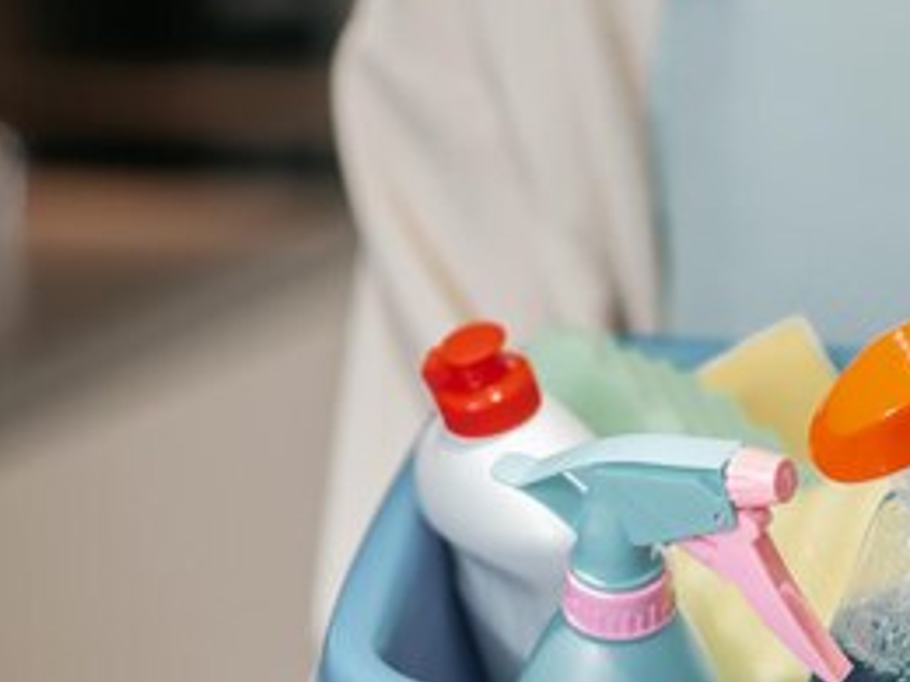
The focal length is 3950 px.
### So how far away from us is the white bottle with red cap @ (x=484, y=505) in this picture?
125 centimeters

